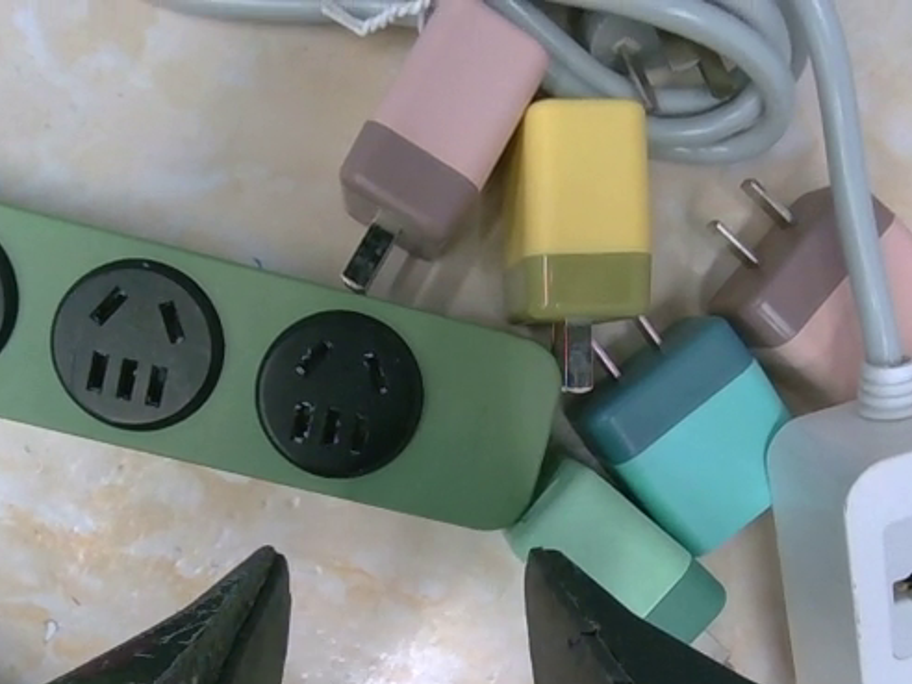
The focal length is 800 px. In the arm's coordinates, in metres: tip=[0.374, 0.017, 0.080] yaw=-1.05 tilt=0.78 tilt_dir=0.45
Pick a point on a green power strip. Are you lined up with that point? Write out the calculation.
Green power strip: pixel (458, 473)
Where the gripper would land if lowered straight down: (403, 525)
Gap right in the image ≈ 0.012 m
Gap up in the image ≈ 0.011 m
Image right, in the arm's axes = (cos(yaw), sin(yaw)) = (cos(-1.05), sin(-1.05)) = (0.498, -0.867)
Image up, in the arm's axes = (-sin(yaw), cos(yaw)) = (0.867, 0.498)
Move = gap right × image right + gap up × image up = 0.012 × (0.498, -0.867) + 0.011 × (0.867, 0.498) = (0.016, -0.005) m
Goal = tip + move = (0.374, 0.017) + (0.016, -0.005) = (0.390, 0.012) m
Length of the move = √(0.016² + (-0.005)²) = 0.017 m
Lined up (within 0.02 m)? 0.017 < 0.02, so yes
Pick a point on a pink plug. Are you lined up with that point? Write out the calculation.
Pink plug: pixel (430, 143)
Where the gripper would land if lowered straight down: (403, 525)
Gap right in the image ≈ 0.004 m
Gap up in the image ≈ 0.079 m
Image right, in the arm's axes = (cos(yaw), sin(yaw)) = (cos(-1.05), sin(-1.05)) = (0.498, -0.867)
Image up, in the arm's axes = (-sin(yaw), cos(yaw)) = (0.867, 0.498)
Move = gap right × image right + gap up × image up = 0.004 × (0.498, -0.867) + 0.079 × (0.867, 0.498) = (0.070, 0.036) m
Goal = tip + move = (0.374, 0.017) + (0.070, 0.036) = (0.444, 0.053) m
Length of the move = √(0.070² + 0.036²) = 0.079 m
Lined up (within 0.02 m)? 0.079 ≥ 0.02, so no
